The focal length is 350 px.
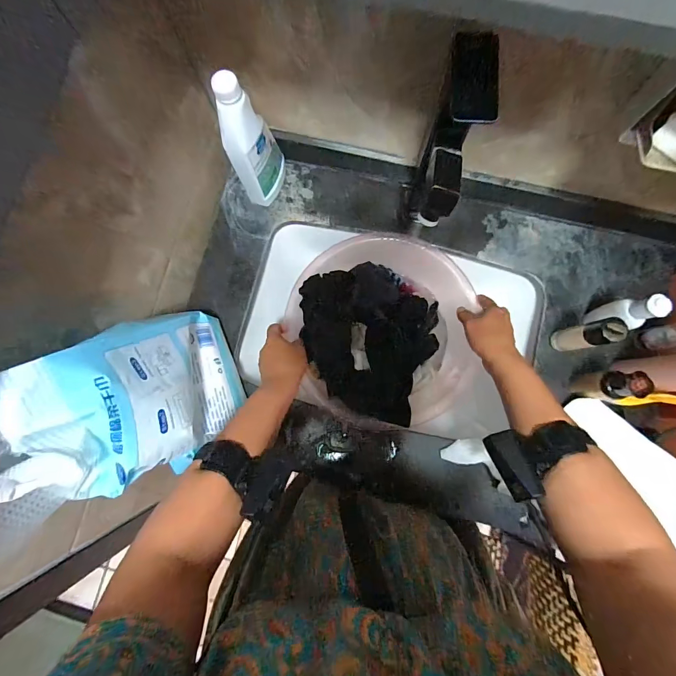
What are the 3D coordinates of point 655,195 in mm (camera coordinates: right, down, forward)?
(475, -214, 523)

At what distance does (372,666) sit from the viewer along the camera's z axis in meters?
0.214

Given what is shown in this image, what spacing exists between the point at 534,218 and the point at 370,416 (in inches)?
16.99

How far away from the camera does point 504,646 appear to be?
23.7cm

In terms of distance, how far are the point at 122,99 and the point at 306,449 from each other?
0.508m

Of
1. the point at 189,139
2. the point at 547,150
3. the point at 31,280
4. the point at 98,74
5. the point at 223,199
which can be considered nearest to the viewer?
the point at 31,280

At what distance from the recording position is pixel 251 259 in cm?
61.4

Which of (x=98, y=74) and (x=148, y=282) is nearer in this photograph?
(x=98, y=74)

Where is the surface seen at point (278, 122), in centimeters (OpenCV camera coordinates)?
(-9.2, -33.4, 54.2)

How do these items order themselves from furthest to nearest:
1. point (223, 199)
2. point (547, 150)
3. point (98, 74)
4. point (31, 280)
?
point (223, 199) → point (547, 150) → point (98, 74) → point (31, 280)

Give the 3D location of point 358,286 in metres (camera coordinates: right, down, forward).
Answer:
(0.036, -0.090, 0.609)

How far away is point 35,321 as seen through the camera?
336 mm

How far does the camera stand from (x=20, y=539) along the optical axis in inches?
13.48

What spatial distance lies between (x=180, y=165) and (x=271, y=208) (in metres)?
0.151

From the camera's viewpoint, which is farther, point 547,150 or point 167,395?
point 547,150

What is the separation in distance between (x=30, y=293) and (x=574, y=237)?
0.739 m

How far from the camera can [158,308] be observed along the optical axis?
1.791 ft

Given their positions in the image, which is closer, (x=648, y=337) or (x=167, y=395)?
(x=167, y=395)

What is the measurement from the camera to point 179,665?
0.726 feet

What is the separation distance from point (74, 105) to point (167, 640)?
480mm

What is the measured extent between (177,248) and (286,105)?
27.4 centimetres

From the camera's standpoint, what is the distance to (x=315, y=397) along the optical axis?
560mm

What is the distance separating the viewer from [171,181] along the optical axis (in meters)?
0.510
